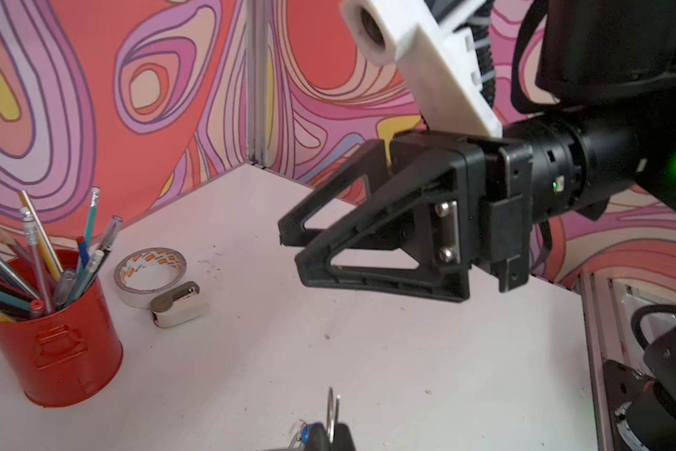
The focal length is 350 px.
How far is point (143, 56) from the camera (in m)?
0.56
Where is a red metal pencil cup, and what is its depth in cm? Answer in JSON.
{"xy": [63, 351], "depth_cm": 31.8}
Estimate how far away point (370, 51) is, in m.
0.17
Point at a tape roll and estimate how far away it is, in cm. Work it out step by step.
Location: (151, 270)
Opposite edges: (119, 298), (174, 250)
Size in pixels = √((174 - 119)² + (298 - 250)²) = 73 px
Real size ≈ 9.6 cm
Distance from the camera = focal length · real size / size in pixels = 350 · 9.6 / 73 = 46.0 cm
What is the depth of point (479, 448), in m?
0.37
